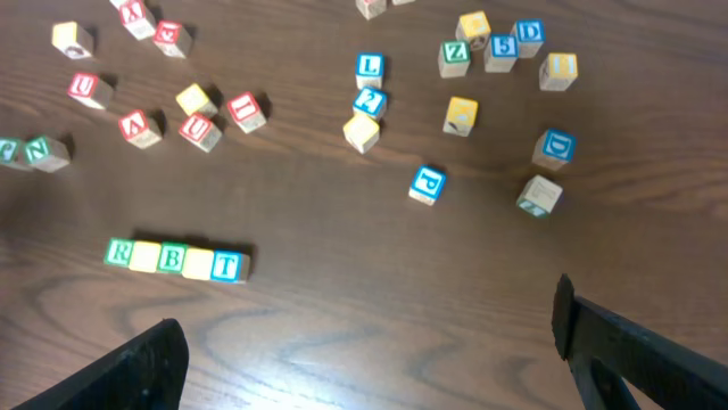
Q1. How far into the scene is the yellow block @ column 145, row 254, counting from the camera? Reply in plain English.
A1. It's about 393 millimetres away.

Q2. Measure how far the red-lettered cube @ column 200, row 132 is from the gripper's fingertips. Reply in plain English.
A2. Around 392 millimetres, I'd say.

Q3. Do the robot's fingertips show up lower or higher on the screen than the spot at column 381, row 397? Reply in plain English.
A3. The robot's fingertips are higher in the image.

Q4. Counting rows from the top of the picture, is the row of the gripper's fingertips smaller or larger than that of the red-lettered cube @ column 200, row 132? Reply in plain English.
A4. The row number is larger for the gripper's fingertips.

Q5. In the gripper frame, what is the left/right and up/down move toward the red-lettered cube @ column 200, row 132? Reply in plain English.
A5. Move the gripper 186 millimetres to the left and 30 millimetres down.

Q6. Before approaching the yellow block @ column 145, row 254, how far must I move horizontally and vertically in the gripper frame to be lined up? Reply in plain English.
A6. To center the yellow block @ column 145, row 254 on the tool axis, the gripper moves 233 millimetres to the left and 142 millimetres down.

